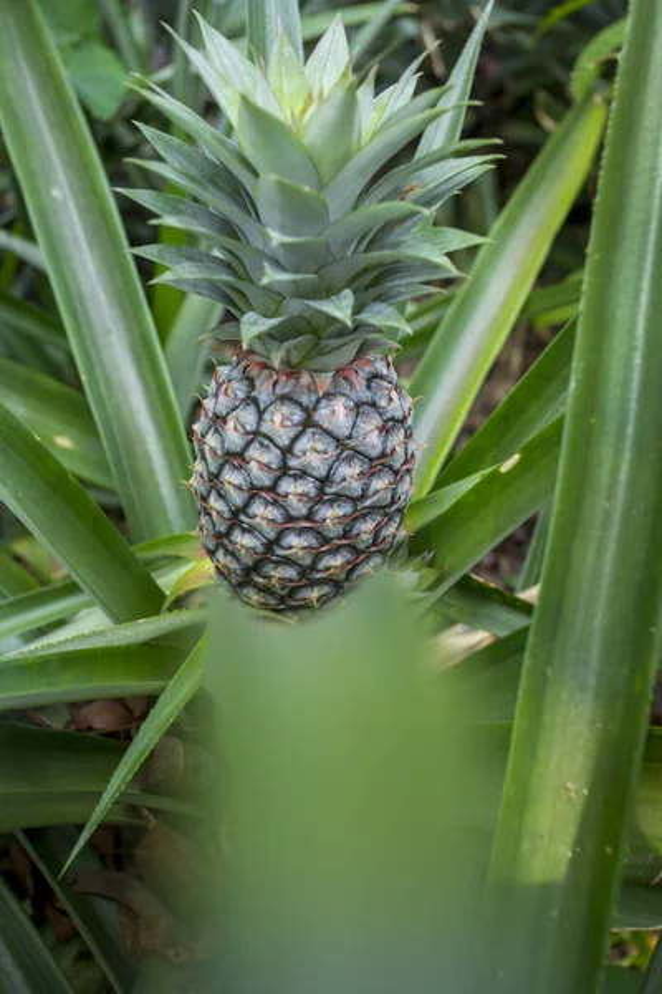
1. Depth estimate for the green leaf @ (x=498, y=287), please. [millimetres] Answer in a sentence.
The camera sees the green leaf @ (x=498, y=287) at a depth of 840 millimetres.
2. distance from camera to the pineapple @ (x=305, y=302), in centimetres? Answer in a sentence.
The pineapple @ (x=305, y=302) appears at a camera distance of 64.4 centimetres.
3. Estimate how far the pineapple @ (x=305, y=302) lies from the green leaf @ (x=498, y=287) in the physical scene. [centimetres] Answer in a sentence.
The Euclidean distance from the green leaf @ (x=498, y=287) to the pineapple @ (x=305, y=302) measures 23.1 centimetres.
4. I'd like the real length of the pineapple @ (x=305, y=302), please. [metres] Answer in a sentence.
In real life, the pineapple @ (x=305, y=302) is about 0.291 metres long.
